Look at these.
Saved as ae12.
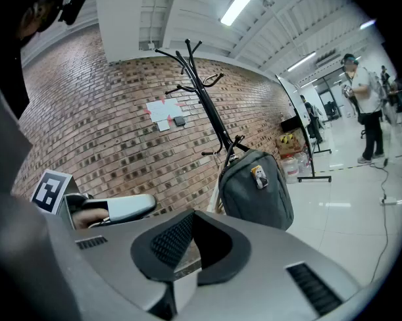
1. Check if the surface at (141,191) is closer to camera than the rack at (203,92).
no
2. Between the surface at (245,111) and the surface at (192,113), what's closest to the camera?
the surface at (192,113)
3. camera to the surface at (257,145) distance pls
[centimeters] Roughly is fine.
approx. 120cm
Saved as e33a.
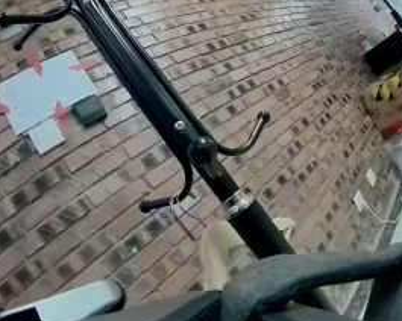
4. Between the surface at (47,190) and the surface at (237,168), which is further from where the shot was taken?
the surface at (237,168)
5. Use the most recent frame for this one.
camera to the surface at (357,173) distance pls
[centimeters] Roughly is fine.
approx. 106cm
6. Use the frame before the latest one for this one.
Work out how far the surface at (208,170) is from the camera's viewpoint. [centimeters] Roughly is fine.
approx. 88cm
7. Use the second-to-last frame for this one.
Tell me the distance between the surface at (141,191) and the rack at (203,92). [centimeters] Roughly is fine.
approx. 75cm
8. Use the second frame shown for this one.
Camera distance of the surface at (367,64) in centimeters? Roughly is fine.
approx. 151cm
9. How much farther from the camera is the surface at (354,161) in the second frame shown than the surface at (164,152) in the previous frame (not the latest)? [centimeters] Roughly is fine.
32cm
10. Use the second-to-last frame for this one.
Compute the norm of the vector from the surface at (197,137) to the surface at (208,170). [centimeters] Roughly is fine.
approx. 31cm
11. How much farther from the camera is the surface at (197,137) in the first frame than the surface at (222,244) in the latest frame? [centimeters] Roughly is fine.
57cm
